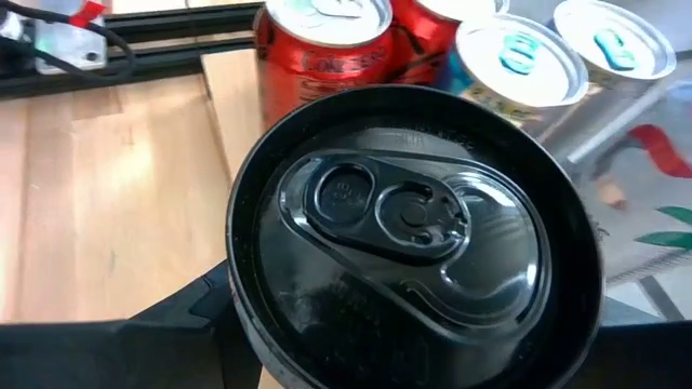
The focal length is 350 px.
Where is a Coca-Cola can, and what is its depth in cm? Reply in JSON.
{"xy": [322, 38], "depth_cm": 14.0}
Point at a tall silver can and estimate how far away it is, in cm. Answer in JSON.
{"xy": [625, 52], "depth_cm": 14.7}
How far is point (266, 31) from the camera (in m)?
0.148
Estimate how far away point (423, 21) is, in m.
0.163
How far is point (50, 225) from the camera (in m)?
0.251
